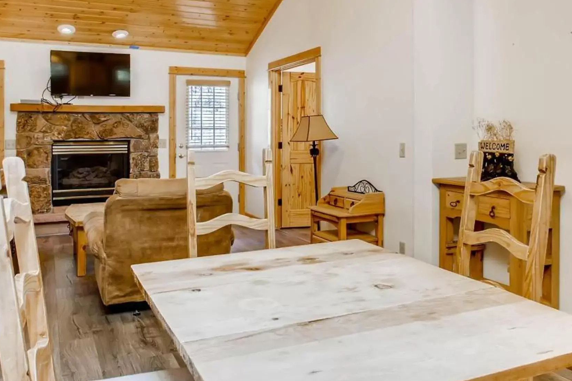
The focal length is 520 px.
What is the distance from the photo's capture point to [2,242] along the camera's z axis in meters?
1.05

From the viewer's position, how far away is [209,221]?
6.90ft

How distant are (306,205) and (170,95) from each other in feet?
8.05

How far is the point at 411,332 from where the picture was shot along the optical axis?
1224 millimetres

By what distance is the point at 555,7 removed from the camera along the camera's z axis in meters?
3.01

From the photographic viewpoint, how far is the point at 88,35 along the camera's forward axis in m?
6.46

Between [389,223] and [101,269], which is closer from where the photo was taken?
[101,269]

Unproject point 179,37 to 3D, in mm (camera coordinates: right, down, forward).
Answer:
(-1425, -2069, 6778)

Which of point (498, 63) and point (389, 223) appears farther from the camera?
point (389, 223)

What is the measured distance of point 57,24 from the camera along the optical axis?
613cm

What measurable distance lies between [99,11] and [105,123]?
4.88 feet

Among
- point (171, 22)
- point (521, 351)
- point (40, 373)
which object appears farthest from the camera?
point (171, 22)

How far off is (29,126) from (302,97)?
3457 millimetres

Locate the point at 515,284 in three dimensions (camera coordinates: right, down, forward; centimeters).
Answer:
(118, 48, 268)

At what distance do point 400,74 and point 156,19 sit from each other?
3.61 m

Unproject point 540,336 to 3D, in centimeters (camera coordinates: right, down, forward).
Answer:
(58, 33, 120)

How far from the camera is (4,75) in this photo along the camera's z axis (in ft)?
20.8

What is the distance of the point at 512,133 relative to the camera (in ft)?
11.2

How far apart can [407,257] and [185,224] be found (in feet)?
6.18

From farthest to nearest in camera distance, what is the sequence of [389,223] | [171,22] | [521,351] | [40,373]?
[171,22] > [389,223] > [40,373] > [521,351]

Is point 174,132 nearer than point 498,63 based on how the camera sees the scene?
No

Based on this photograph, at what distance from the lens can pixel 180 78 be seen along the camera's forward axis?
7.15 meters

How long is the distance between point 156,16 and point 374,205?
380cm
